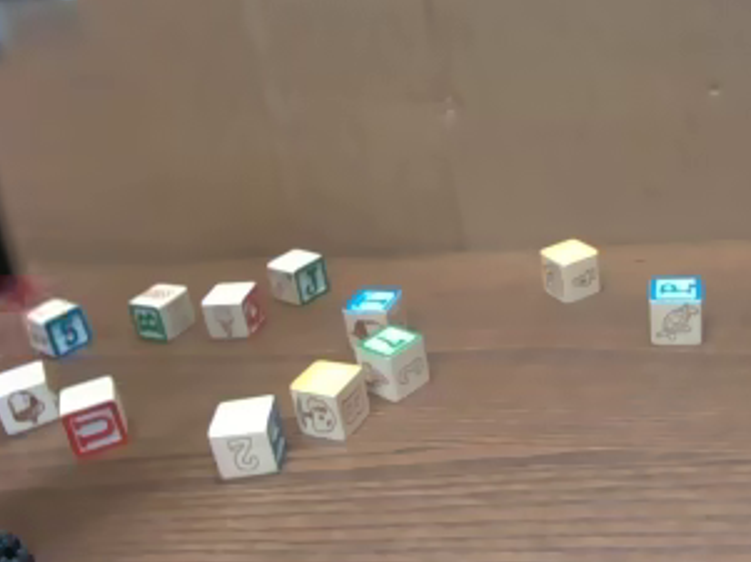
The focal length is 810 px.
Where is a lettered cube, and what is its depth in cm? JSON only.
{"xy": [674, 293], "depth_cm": 47.5}
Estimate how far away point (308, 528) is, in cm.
38.1
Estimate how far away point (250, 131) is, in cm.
66.2
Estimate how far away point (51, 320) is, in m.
0.568
